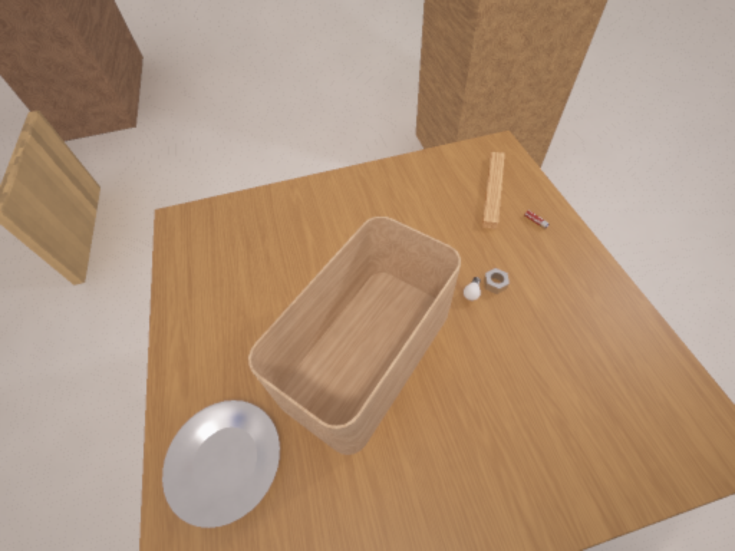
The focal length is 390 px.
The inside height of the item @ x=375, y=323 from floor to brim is 151 mm.
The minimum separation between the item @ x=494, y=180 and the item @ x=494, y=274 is 114 mm.
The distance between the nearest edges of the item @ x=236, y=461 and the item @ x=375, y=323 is 21 mm.
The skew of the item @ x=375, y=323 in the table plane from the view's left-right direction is 55°.
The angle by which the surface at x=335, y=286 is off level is 90°.
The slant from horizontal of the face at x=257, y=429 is 23°.
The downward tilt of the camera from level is 55°.
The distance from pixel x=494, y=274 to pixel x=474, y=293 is 66 mm.
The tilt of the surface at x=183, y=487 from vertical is 68°.
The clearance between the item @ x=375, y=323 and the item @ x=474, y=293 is 36 mm.
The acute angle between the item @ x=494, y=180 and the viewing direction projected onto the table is 18°.
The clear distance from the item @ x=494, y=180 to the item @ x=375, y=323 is 199 mm.
